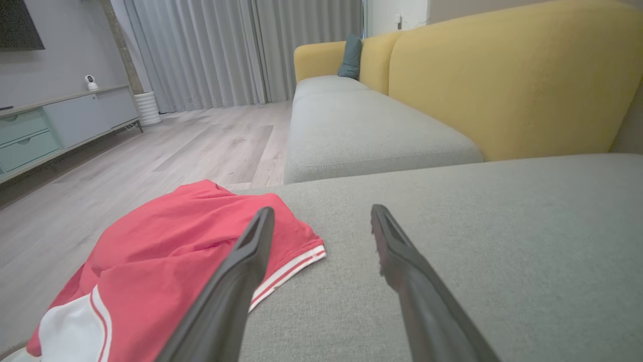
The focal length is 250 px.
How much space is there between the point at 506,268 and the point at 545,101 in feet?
1.76

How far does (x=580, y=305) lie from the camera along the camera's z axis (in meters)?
0.21

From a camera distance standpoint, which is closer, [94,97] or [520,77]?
[520,77]

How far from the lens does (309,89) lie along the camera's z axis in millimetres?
1854

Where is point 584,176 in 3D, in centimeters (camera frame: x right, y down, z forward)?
(45.6, -2.8, 40.2)

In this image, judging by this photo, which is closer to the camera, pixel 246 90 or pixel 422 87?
pixel 422 87

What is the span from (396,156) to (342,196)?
31.0cm

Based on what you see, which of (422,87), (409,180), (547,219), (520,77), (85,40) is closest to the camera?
(547,219)

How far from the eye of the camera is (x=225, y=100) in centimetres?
357.3

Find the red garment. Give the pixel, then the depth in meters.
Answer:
(166, 251), 0.274 meters

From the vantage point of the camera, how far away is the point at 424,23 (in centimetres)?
163.5

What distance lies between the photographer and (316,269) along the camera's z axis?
278 millimetres

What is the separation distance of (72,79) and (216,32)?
5.671 ft

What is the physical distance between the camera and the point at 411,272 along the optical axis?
0.231ft

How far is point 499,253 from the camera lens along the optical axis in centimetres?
26.8

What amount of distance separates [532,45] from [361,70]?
5.975 ft

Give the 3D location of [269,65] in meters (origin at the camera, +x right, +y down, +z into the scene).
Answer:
(-0.728, -1.771, 3.399)

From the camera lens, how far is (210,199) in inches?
13.24
